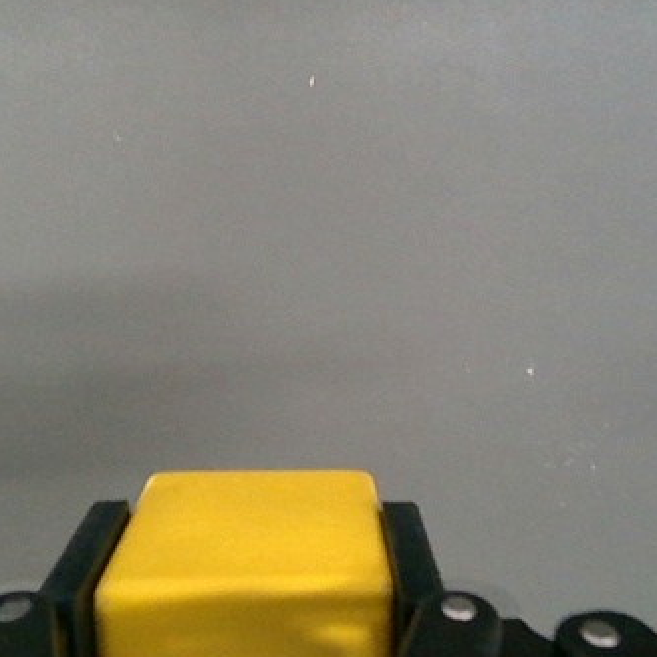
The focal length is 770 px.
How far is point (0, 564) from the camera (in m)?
0.541
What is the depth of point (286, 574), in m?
0.121
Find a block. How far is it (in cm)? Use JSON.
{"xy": [247, 590], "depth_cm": 11.9}
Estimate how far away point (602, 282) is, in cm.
49.0
